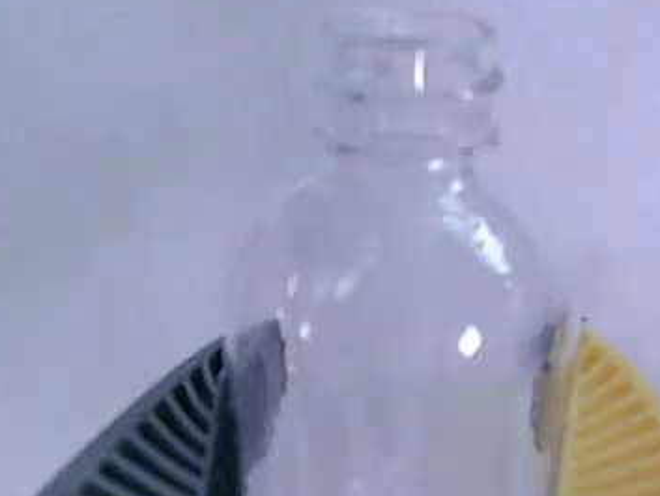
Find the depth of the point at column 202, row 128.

Measured from the camera, the point at column 202, row 128 is 23.9 centimeters away.

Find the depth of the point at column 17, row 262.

Measured from the camera, the point at column 17, row 262 is 25.3 centimeters away.

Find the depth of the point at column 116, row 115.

Measured from the camera, the point at column 116, row 115 is 24.2 centimeters away.

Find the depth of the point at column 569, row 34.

Measured from the camera, the point at column 569, row 34 is 21.9 centimeters away.

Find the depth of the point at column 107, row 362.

Measured from the camera, the point at column 107, row 362 is 25.1 centimeters away.

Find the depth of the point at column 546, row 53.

Measured from the camera, the point at column 546, row 53 is 22.1 centimeters away.

